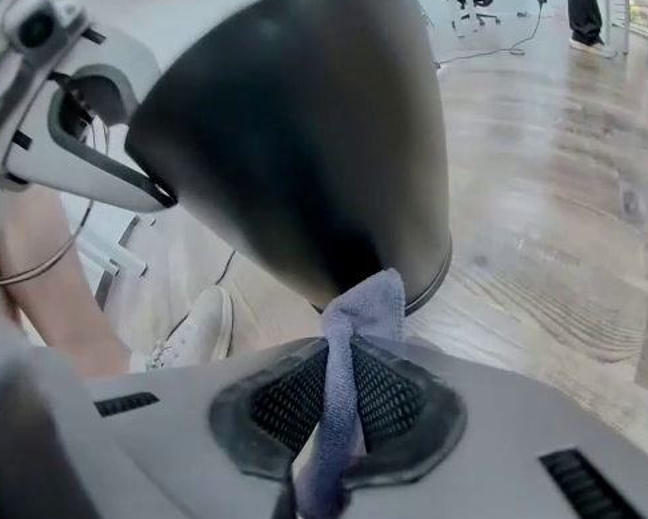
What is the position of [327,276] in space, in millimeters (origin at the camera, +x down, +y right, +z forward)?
(12, 2, 137)

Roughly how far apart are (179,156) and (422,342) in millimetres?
236

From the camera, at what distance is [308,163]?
70 mm

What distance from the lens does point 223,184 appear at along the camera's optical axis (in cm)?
7.8

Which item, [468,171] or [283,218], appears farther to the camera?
[468,171]

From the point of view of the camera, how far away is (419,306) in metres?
0.205

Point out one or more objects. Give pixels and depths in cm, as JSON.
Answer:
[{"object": "blue-grey soft cloth", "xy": [366, 298], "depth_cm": 11.7}]

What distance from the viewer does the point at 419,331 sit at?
7.72 inches

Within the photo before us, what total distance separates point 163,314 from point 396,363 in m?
0.635

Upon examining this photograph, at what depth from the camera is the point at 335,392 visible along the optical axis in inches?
4.01

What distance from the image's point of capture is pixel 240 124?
59mm

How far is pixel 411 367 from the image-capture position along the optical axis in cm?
7.0

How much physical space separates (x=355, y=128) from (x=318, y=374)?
11.1cm

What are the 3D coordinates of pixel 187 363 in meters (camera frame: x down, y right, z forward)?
(0.148, -0.191, 0.244)

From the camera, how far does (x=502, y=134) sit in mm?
253

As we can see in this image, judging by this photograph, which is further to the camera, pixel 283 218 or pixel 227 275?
pixel 227 275

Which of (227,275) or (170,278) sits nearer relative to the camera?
(227,275)

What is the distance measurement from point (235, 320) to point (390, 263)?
300 mm
